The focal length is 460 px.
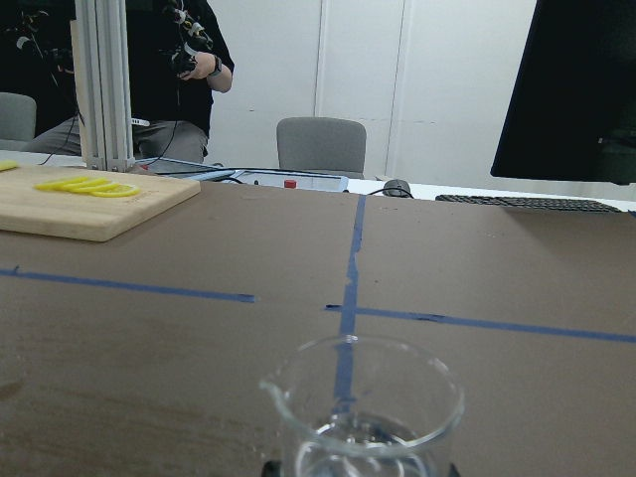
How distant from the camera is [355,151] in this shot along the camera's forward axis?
221.1cm

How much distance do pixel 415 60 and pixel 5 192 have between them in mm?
2258

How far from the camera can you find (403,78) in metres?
2.45

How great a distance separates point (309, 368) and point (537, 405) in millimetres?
124

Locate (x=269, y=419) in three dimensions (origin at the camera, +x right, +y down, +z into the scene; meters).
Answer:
(-0.024, 0.088, 0.222)

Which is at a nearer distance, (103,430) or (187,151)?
(103,430)

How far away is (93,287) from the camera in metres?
0.35

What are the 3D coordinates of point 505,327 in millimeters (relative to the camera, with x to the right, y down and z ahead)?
(133, 65, 329)

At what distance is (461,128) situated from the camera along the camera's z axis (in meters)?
2.51

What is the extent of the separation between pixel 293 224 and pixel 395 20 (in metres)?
2.17

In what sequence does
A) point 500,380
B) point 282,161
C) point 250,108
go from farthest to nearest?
1. point 250,108
2. point 282,161
3. point 500,380

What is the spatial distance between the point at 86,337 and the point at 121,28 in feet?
1.79

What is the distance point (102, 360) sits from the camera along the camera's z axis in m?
0.26

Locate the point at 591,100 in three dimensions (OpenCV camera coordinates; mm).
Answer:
(432, -216, 727)

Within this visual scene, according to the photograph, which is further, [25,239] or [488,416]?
[25,239]

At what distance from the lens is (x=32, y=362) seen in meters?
0.25

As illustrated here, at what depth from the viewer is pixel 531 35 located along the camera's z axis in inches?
26.41

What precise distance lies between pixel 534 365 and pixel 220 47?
167.9 cm

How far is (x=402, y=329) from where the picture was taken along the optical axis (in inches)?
12.50

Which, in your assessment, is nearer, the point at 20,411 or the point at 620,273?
the point at 20,411

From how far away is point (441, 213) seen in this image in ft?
2.09

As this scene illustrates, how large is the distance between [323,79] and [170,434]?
97.00 inches

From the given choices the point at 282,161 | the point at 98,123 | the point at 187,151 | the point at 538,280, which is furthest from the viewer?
the point at 282,161
